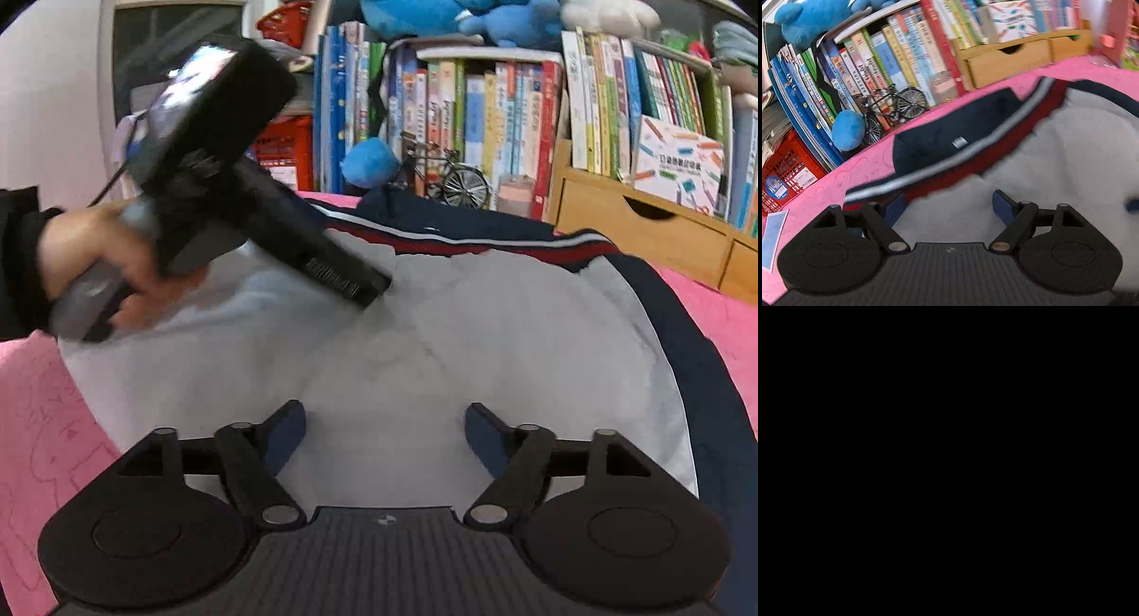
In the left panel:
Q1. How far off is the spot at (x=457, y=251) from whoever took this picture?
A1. Roughly 0.263 m from the viewpoint.

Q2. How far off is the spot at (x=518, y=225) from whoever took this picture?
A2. Roughly 0.312 m from the viewpoint.

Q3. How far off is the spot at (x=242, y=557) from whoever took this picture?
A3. Roughly 0.044 m from the viewpoint.

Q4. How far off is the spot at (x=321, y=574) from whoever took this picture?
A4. Roughly 0.042 m from the viewpoint.

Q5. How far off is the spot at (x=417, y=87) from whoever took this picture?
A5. Roughly 0.420 m from the viewpoint.

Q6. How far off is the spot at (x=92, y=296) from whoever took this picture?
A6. Roughly 0.141 m from the viewpoint.

